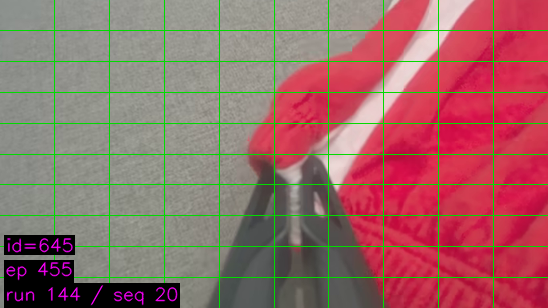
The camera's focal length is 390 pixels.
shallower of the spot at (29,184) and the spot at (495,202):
the spot at (495,202)
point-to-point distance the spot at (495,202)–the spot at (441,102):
1.6 inches
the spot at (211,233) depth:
5.2 inches
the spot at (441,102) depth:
5.4 inches
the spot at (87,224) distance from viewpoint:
5.5 inches
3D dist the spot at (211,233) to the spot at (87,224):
1.7 inches
